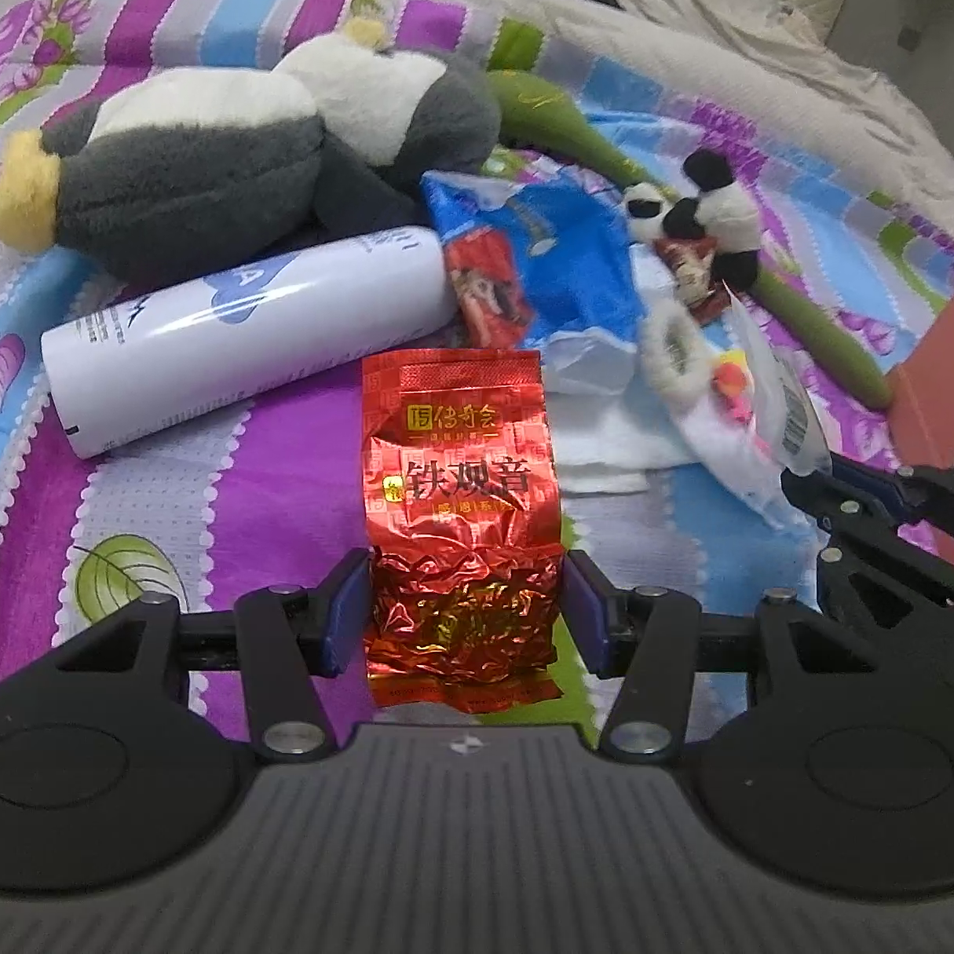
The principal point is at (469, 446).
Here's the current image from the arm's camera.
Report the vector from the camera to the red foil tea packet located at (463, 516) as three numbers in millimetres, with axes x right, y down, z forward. -2, 23, 153
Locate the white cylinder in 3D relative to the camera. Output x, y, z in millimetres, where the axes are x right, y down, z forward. -128, -28, 217
